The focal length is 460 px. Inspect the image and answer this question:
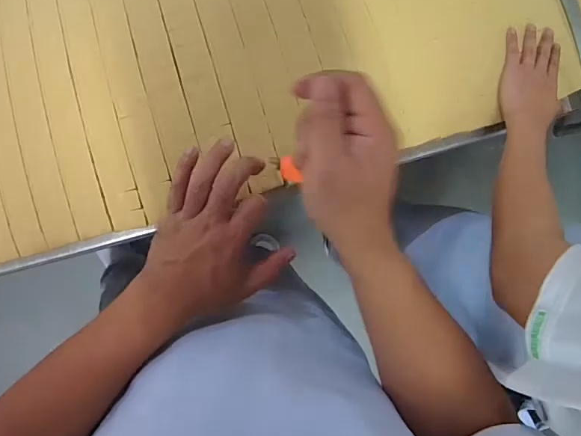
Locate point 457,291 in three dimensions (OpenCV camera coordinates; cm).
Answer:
(20.3, 9.2, 53.6)

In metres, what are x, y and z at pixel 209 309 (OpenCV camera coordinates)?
(-0.075, 0.087, 0.424)

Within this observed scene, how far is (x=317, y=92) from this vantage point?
1.037 ft

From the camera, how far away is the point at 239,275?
1.404ft

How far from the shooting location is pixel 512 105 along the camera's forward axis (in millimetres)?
491

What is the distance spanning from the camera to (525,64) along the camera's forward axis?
0.518 m

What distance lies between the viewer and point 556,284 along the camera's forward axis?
0.986ft

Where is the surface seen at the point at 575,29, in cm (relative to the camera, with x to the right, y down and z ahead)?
(43.0, -26.9, 55.2)

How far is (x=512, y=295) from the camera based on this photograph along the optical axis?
35.5cm

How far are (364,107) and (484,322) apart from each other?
318 mm

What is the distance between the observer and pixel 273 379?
35.2 centimetres

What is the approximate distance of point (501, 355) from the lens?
18.46 inches

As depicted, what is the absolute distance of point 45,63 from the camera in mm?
442

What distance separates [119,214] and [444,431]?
380mm

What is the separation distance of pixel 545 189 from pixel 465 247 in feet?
0.642
